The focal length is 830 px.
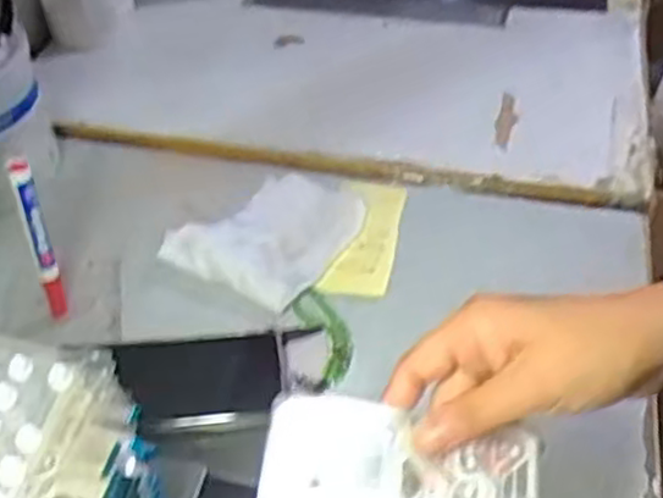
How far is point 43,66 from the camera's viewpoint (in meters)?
0.851

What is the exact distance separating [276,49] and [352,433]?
2.054ft

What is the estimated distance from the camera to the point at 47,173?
2.389 ft

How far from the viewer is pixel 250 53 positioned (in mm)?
923

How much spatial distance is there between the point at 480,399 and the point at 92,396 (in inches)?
8.12

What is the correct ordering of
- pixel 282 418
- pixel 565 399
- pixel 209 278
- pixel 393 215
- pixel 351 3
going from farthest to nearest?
pixel 351 3 → pixel 393 215 → pixel 209 278 → pixel 282 418 → pixel 565 399

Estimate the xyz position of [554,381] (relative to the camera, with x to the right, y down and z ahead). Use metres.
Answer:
(0.093, 0.055, 0.350)

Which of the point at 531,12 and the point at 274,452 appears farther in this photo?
the point at 531,12

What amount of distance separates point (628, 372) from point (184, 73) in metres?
0.677

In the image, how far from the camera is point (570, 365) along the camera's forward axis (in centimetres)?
34.8

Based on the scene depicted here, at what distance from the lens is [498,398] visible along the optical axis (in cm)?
35.8

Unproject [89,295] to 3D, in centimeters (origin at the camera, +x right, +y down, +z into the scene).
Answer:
(-19.5, 3.8, 66.2)

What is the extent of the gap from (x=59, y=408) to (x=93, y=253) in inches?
10.64

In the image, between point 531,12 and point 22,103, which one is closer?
point 22,103

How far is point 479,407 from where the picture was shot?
0.364 m

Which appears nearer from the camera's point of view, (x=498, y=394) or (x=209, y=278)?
(x=498, y=394)

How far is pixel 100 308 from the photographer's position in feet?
2.130

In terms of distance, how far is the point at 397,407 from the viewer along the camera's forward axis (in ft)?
1.282

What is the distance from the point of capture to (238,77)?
92.1 cm

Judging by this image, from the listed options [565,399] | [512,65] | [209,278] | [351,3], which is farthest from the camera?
[351,3]

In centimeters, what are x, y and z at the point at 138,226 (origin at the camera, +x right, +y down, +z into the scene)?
(-16.4, -1.9, 70.0)

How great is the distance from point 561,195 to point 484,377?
0.392 m
